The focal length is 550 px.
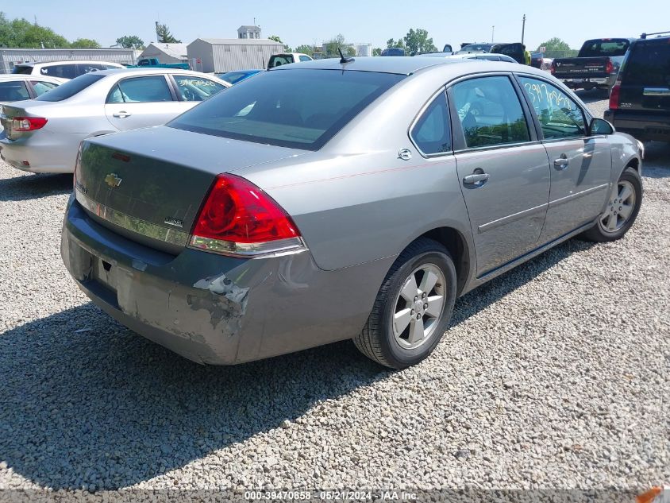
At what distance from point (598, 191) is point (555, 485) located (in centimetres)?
296

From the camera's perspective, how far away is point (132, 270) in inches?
97.4

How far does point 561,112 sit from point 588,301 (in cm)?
143

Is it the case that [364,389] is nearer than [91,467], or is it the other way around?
[91,467]

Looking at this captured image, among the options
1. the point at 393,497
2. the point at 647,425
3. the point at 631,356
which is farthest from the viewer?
the point at 631,356

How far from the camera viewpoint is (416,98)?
117 inches

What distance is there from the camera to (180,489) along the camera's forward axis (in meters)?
2.26

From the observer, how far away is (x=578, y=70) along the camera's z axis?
58.8 feet

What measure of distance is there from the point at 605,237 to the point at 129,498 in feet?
15.1

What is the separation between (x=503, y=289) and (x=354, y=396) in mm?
1841

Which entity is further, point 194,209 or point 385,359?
point 385,359

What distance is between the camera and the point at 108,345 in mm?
3327

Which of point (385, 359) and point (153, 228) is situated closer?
point (153, 228)

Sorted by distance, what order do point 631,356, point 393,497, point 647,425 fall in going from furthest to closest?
point 631,356, point 647,425, point 393,497

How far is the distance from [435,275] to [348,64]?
147cm

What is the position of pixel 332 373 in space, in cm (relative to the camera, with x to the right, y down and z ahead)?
(-2, 68, 309)

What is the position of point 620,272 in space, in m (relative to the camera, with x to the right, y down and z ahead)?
(2.34, 0.17, 4.55)

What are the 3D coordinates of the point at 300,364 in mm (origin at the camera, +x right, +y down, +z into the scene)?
(-198, 648, 3180)

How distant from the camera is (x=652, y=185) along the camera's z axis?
24.9 feet

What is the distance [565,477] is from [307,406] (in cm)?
122

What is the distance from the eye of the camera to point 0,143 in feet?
23.0

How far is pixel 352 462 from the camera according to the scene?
242cm

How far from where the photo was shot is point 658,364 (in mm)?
3204
